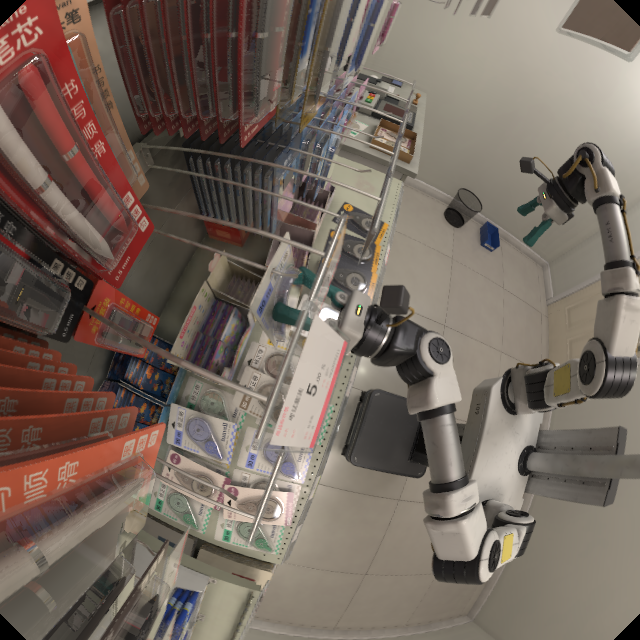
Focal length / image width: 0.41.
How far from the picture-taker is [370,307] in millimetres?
317

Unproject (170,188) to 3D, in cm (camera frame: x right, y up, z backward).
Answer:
(-28.8, 25.4, -40.4)

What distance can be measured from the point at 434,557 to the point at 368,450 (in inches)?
38.12

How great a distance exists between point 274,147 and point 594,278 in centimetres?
274.3

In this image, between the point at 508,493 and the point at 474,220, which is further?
the point at 474,220

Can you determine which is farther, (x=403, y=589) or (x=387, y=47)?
(x=403, y=589)

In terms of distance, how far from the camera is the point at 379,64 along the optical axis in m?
1.139

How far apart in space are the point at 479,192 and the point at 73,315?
257.4 centimetres

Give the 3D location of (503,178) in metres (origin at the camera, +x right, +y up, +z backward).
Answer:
(1.523, 1.174, -1.572)

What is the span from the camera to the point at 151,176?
1.101 feet

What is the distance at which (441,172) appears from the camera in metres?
1.821

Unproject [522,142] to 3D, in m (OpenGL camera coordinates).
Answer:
(1.503, 1.317, -1.203)

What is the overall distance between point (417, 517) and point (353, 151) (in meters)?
2.027

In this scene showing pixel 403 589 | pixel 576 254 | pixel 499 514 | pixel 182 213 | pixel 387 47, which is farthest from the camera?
pixel 576 254

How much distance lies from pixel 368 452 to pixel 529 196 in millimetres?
2368

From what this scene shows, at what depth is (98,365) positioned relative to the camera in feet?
1.186

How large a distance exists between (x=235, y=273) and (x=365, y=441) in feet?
3.316

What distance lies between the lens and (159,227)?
0.427 m

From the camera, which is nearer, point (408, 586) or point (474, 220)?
point (408, 586)

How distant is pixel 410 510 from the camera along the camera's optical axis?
1.284 m

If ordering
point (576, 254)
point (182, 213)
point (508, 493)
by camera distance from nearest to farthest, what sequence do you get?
point (182, 213) → point (508, 493) → point (576, 254)

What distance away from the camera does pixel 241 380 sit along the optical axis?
20.54 inches

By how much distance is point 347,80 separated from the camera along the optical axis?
24.4 cm
